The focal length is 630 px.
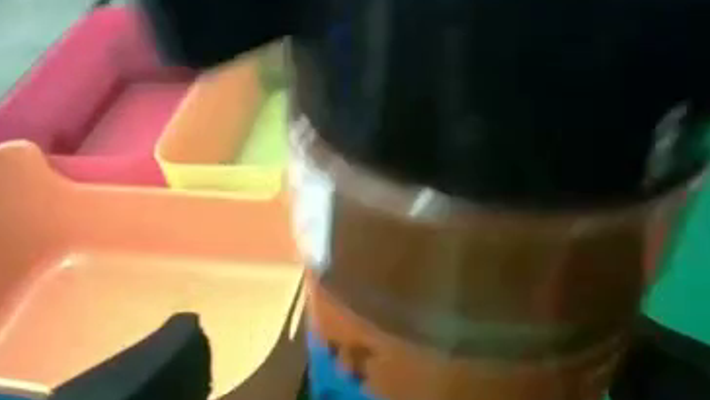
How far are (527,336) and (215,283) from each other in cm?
30.4

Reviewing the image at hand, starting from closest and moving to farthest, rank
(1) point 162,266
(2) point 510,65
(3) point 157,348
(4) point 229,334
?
(2) point 510,65 → (3) point 157,348 → (4) point 229,334 → (1) point 162,266

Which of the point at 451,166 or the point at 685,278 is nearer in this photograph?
the point at 451,166

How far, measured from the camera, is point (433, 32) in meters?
0.05

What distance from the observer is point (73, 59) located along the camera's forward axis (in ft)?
1.53

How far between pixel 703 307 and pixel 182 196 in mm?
275

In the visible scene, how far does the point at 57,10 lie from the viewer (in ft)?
8.93

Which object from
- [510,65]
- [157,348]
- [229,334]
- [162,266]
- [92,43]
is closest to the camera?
[510,65]

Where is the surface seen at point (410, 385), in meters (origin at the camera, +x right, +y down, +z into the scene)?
(0.006, 0.021, 0.072)

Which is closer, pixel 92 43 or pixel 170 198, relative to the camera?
pixel 170 198

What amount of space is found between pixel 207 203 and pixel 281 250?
0.05 metres

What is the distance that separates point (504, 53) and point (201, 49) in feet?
0.08

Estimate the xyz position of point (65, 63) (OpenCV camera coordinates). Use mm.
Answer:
(-211, -99, 461)

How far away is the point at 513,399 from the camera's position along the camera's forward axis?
7.0cm

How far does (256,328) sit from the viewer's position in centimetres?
32.7

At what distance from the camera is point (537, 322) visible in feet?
0.21

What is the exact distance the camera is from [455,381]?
0.227 ft

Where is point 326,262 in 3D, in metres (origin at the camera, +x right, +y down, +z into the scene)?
(-0.003, 0.007, 0.070)

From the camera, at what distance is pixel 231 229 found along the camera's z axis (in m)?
0.34

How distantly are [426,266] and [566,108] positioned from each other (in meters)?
0.02

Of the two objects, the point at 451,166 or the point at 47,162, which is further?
the point at 47,162

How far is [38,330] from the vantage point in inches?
13.41
